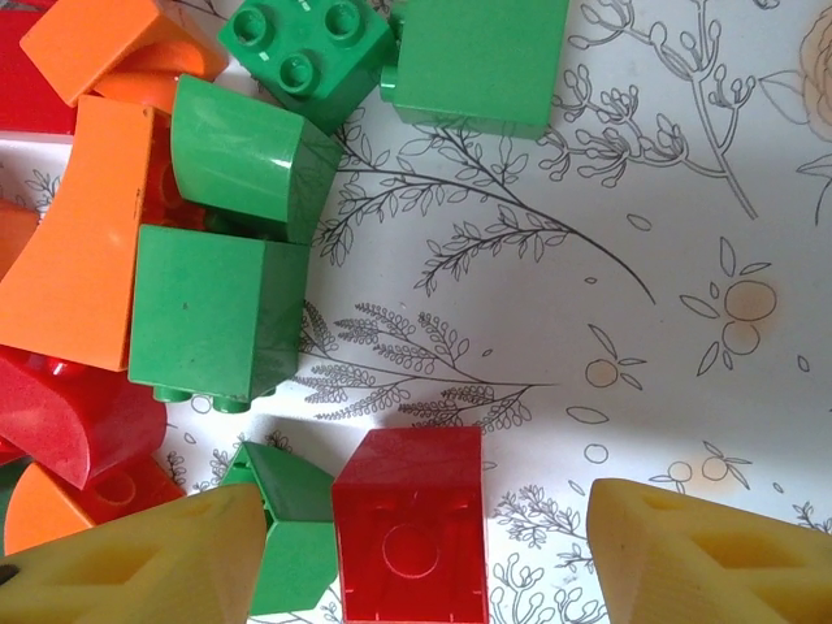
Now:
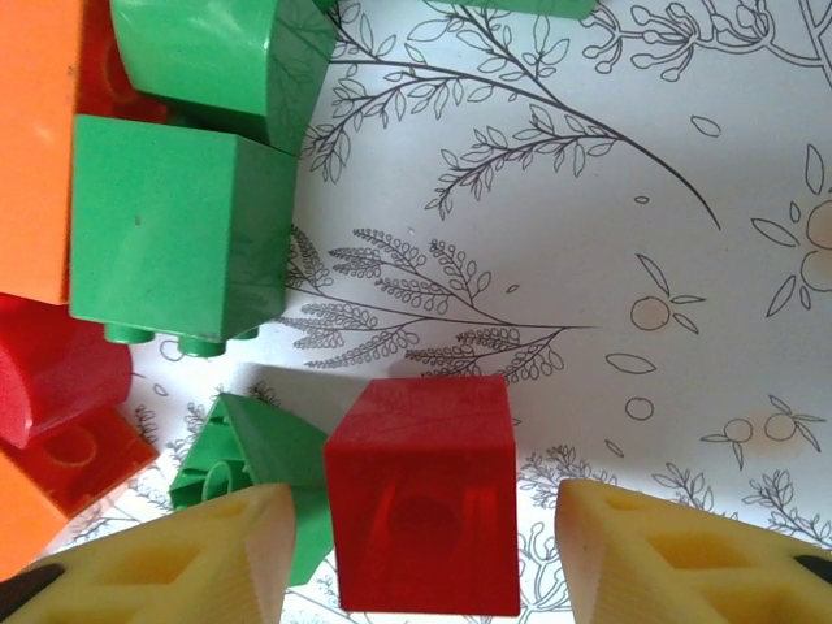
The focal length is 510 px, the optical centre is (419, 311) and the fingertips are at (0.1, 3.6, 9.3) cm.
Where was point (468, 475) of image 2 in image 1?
[449, 511]
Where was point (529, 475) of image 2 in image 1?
[505, 511]
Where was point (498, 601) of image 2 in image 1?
[471, 617]
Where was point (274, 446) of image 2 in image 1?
[288, 487]
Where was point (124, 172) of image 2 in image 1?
[175, 267]
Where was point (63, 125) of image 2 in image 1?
[130, 233]
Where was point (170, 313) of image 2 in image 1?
[208, 378]
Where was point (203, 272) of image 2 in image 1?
[235, 345]
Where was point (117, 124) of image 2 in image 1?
[172, 232]
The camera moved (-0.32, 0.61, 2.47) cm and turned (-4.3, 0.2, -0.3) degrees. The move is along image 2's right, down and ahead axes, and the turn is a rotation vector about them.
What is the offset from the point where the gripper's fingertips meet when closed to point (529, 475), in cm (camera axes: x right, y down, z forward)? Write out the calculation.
In image 1: (505, 511)
Lens distortion: small
Corrected for the turn = (505, 511) rotated by (4.3, -0.2, 0.3) degrees = (500, 468)
Shift in x = 500 - 529 = -29 px
Pixels from centre = 500 - 419 = 81 px
Depth = (focal length * move right - pixels from centre * move ahead) / shift = (510 * (-0.32) - 81 * 2.47) / (-29) = (-163.2 - 200.07) / (-29) = -363.27 / (-29) = 12.5 cm
Right of the camera = (x - centre x) * depth / focal length = (529 - 419) * 12.5 / 510 = 2.7 cm
Down from the camera = (y - centre y) * depth / focal length = (475 - 311) * 12.5 / 510 = 4.0 cm
Offset = (right, down, depth) - fingertips = (2.7, 4.0, 12.5) - (0.1, 3.6, 9.3) = (2.6, 0.4, 3.2) cm
Would the fingertips close on that exact spot? no
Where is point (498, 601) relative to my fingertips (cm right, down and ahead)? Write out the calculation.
In image 1: (471, 617)
Lens distortion: small
Corrected for the turn = (471, 617) rotated by (4.3, -0.2, 0.3) degrees = (466, 567)
Shift in y = 567 - 601 = -34 px
Pixels from centre = 567 - 311 = 256 px
Depth = (focal length * move down - pixels from centre * move ahead) / shift = (510 * 0.61 - 256 * 2.47) / (-34) = (311.1 - 632.32) / (-34) = -321.22 / (-34) = 9.4 cm
Right of the camera = (x - centre x) * depth / focal length = (498 - 419) * 9.4 / 510 = 1.5 cm
Down from the camera = (y - centre y) * depth / focal length = (601 - 311) * 9.4 / 510 = 5.3 cm
Offset = (right, down, depth) - fingertips = (1.5, 5.3, 9.4) - (0.1, 3.6, 9.3) = (1.4, 1.7, 0.1) cm
Would the fingertips close on that exact spot? maybe
